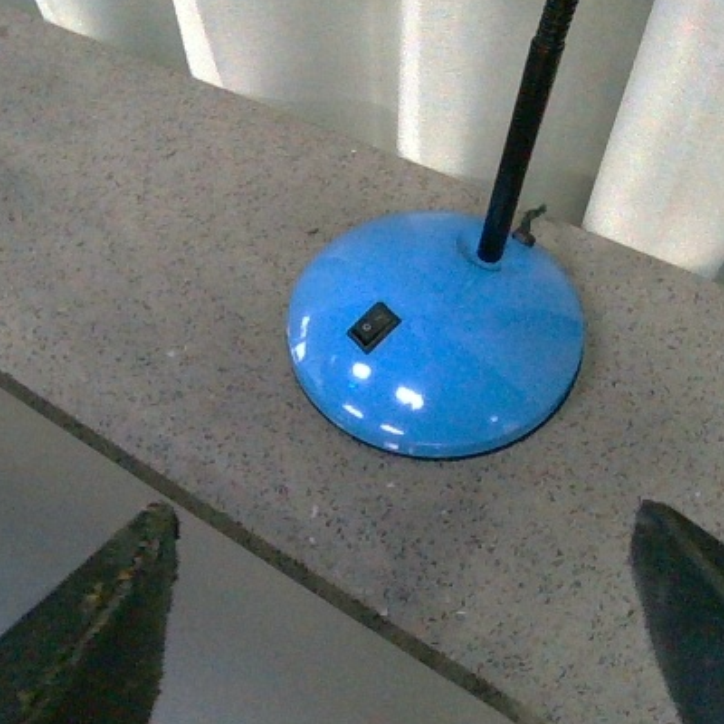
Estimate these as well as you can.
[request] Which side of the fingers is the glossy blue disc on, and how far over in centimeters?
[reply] Right 5.5 cm.
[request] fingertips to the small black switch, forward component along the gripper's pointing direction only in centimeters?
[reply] 20.3 cm.
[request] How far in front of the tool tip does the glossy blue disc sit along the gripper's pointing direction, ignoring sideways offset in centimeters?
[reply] 19.7 cm.
